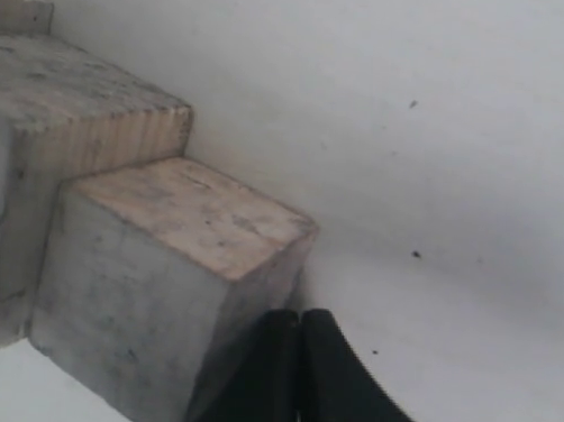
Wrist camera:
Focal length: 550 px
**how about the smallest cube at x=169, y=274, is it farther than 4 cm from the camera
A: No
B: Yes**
B

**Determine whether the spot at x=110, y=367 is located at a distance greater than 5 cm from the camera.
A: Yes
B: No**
A

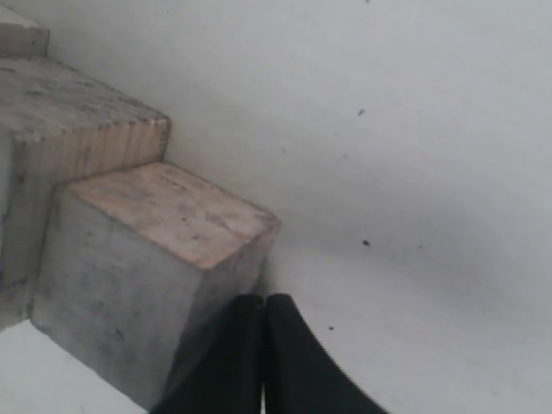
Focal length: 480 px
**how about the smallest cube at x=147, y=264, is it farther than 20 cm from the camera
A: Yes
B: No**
B

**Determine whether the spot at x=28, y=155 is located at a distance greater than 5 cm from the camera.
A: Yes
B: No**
A

